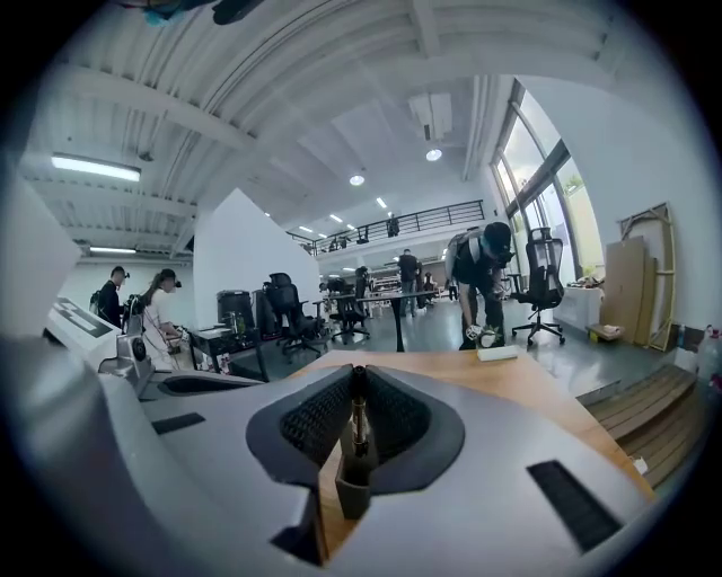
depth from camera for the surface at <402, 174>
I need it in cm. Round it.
590 centimetres
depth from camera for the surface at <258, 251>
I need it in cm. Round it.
370 centimetres
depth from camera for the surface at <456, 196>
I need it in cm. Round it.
554 centimetres
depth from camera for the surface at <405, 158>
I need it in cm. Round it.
523 centimetres
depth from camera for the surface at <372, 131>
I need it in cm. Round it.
409 centimetres
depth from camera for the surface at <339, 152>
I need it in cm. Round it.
497 centimetres
